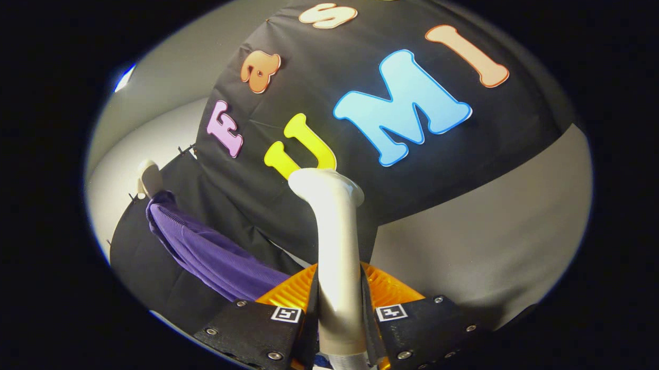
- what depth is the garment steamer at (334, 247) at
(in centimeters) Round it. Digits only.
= 12
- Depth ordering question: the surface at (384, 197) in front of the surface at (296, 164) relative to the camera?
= yes
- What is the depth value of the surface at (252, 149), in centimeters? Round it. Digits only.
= 78
